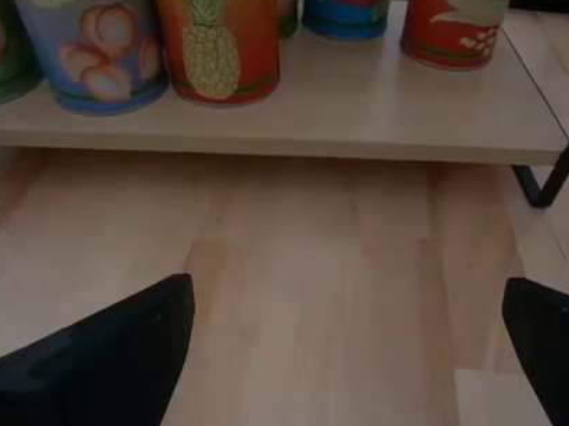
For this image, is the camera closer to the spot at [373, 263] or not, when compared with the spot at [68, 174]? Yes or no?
yes
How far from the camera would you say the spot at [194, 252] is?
around 24.7 cm
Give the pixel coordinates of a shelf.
[287, 116]
